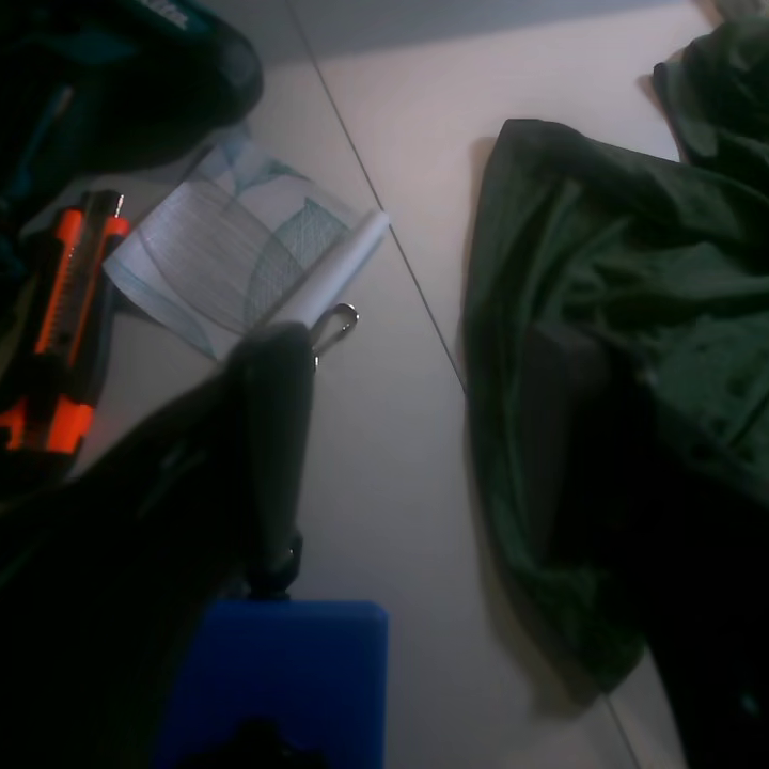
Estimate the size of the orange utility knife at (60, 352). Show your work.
Actual size ≈ 15.8 cm
Edges: (9, 498), (118, 193)
Size in the image = √((118 − 9)² + (498 − 193)²) = 324 px
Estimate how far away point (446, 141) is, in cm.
37.4
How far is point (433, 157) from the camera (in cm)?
36.8
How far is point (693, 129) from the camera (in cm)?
42.3
